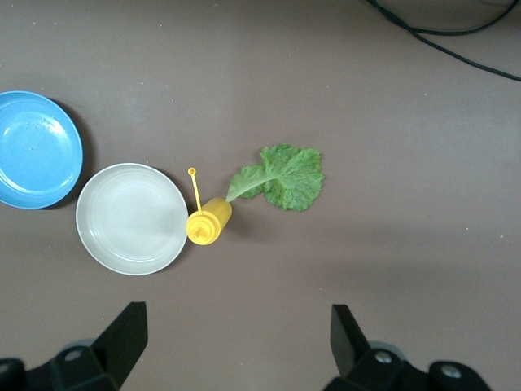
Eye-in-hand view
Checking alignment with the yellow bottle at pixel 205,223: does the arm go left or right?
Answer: left
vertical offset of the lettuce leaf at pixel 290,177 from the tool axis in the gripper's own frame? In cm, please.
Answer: 5.0cm up
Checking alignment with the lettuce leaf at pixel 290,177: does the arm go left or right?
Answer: right
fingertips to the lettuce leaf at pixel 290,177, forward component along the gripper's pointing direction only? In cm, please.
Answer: 38.0cm
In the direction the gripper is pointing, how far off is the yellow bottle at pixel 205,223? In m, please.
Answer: 0.253m
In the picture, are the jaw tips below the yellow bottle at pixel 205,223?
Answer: yes
